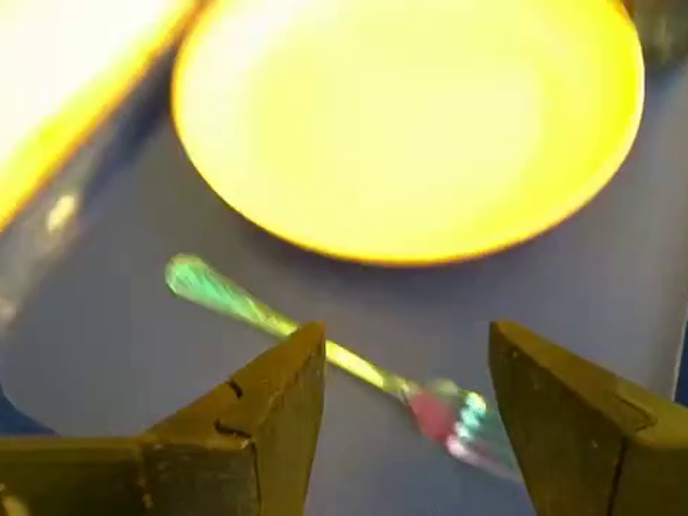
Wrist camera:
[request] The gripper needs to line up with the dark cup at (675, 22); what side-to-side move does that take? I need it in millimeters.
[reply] The left/right gap between the gripper fingers and the dark cup at (675, 22) measures 163 millimeters right.
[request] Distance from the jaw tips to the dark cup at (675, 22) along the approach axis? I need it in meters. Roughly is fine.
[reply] In the gripper's forward direction, the gap from the tips to the dark cup at (675, 22) measures 0.20 meters.
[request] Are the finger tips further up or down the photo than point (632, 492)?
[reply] In the photo, the finger tips appear further up.
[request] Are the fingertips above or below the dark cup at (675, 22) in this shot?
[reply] The fingertips appear below the dark cup at (675, 22) in the shot.
